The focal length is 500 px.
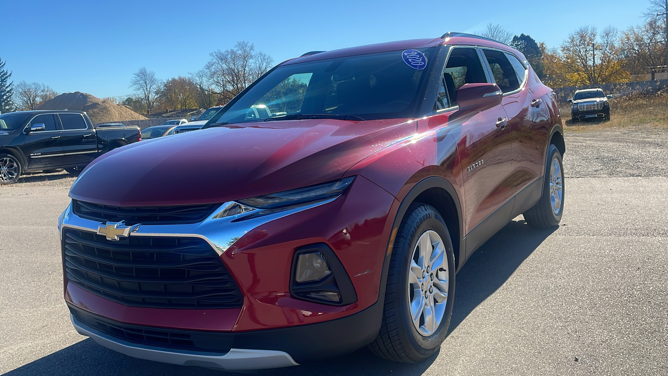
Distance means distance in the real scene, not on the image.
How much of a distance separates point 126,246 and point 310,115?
1.56 meters

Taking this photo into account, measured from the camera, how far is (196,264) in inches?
83.0

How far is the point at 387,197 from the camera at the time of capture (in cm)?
238

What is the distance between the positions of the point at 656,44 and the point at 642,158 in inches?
2389

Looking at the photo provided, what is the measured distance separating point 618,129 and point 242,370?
2151 centimetres

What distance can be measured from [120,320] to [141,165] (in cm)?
75

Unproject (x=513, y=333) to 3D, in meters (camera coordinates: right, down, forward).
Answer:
(1.08, 0.88, 3.04)

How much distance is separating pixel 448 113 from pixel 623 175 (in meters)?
6.86

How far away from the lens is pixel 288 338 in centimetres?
212

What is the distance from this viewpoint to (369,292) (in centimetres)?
226

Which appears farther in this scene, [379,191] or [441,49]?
[441,49]

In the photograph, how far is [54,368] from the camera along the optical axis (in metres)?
2.85

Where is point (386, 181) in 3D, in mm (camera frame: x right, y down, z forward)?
(254, -31, 2420)

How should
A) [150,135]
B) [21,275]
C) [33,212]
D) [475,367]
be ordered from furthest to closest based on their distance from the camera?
[150,135] → [33,212] → [21,275] → [475,367]

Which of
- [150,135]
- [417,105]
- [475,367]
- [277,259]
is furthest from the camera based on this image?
[150,135]

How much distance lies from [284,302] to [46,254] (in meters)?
4.31

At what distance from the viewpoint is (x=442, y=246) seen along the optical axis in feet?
9.54

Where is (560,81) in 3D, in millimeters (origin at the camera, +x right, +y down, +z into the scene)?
(33499, -15744, 74688)

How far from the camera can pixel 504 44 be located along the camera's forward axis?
5.09 metres

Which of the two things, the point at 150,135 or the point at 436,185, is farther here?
the point at 150,135

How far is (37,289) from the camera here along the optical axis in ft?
13.9

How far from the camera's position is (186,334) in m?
2.16

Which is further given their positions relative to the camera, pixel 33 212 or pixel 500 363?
pixel 33 212
